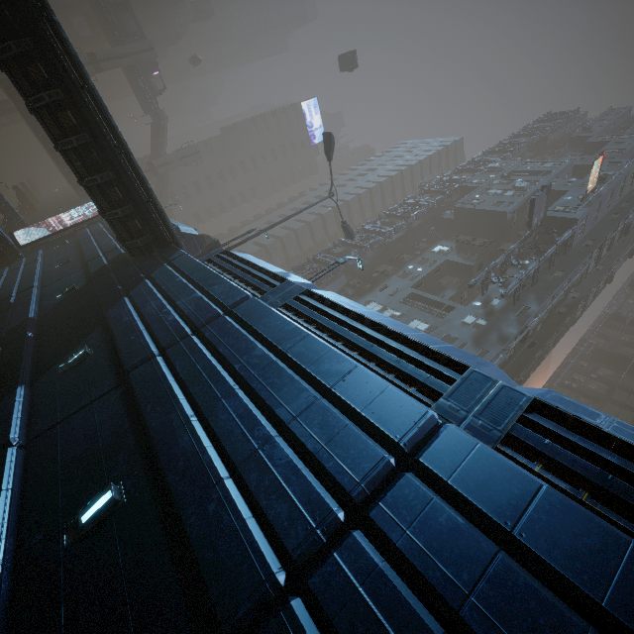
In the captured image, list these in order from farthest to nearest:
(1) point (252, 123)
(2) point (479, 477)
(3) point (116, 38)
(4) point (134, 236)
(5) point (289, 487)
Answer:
(1) point (252, 123) > (3) point (116, 38) > (4) point (134, 236) > (5) point (289, 487) > (2) point (479, 477)

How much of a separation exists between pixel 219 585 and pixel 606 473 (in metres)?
4.81

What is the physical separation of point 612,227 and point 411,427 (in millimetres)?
38970

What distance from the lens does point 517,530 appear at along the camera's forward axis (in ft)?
10.9

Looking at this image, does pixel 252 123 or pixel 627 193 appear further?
pixel 252 123

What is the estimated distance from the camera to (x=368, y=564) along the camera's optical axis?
342 cm

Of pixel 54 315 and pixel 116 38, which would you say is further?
pixel 116 38

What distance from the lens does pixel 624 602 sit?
9.00ft

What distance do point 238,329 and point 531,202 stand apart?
98.8 feet

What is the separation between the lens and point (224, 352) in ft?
23.2

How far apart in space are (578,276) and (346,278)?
2204 cm

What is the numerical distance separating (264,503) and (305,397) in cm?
172

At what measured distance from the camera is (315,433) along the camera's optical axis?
486 centimetres

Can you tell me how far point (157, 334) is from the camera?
850 centimetres

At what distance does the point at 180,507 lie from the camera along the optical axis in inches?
177

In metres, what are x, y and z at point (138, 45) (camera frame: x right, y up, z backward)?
(-25.49, 38.76, -45.19)

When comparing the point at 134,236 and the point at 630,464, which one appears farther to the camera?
the point at 134,236

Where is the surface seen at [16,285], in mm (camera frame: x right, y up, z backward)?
(-15412, 1600, -16250)

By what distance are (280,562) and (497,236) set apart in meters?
38.4

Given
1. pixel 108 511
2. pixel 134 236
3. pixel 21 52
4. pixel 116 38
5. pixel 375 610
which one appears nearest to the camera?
pixel 375 610

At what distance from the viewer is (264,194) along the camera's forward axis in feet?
262

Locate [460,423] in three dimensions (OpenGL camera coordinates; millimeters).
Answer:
(2180, -1622, -4828)

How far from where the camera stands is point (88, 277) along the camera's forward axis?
48.2 feet
